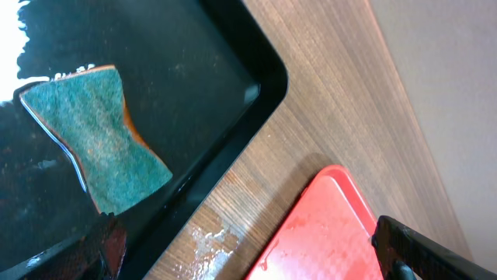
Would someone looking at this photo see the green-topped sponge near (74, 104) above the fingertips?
Yes.
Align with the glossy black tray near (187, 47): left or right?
That's left.
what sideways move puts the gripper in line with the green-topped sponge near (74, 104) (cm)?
10.1 cm to the left, approximately.
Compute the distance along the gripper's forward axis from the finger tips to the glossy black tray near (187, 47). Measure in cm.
Estimated 15.7 cm.
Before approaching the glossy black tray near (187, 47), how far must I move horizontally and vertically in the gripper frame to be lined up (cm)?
It's 5.2 cm to the left and 4.9 cm up in the gripper's frame.
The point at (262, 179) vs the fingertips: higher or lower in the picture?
The point at (262, 179) is higher in the picture.
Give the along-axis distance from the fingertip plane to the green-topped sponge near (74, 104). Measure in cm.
Roughly 6.9 cm.
